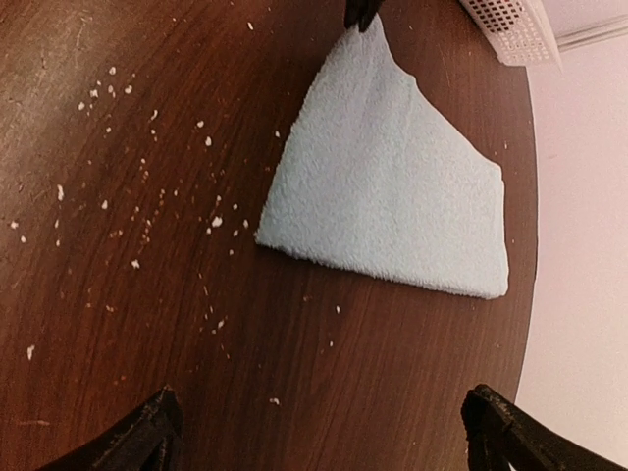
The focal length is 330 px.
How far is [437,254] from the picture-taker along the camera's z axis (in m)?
0.253

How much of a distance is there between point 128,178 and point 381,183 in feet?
0.509

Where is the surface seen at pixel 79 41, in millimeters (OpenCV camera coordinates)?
(-114, -92, 112)

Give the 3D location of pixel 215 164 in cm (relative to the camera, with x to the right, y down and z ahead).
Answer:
(-5.1, -3.4, 15.7)

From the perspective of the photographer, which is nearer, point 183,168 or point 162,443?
point 162,443

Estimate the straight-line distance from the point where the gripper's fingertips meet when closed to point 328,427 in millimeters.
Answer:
118

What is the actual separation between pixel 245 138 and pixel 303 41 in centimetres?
8.9

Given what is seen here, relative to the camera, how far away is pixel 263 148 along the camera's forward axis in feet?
0.572

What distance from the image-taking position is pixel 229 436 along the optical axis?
147mm

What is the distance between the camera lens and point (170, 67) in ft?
0.467

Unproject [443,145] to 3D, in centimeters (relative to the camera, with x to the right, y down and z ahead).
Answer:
(11.1, -7.9, 27.7)

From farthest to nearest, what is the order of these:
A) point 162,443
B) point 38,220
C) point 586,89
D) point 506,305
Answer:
point 586,89, point 506,305, point 38,220, point 162,443

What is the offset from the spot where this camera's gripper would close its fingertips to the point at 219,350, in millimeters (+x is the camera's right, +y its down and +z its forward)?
(-50, 2, 58)

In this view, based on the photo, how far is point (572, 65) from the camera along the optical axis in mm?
537

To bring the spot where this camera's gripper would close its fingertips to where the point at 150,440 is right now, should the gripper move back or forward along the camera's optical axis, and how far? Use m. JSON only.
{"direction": "back", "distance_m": 0.021}

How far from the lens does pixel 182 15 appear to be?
145 mm

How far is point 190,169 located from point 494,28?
51.3 cm

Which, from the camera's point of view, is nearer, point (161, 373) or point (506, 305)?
point (161, 373)

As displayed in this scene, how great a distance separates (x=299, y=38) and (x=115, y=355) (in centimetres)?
21.2

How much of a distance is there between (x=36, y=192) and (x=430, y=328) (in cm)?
27.9

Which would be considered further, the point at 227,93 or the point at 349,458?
the point at 349,458

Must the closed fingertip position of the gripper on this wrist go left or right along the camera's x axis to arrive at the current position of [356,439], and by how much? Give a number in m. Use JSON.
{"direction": "right", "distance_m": 0.025}

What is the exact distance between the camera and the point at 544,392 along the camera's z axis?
15.40 inches

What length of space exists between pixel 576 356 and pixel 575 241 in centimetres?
19.0

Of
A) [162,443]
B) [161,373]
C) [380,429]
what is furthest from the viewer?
[380,429]

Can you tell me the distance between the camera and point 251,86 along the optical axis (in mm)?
172

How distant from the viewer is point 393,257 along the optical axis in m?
0.221
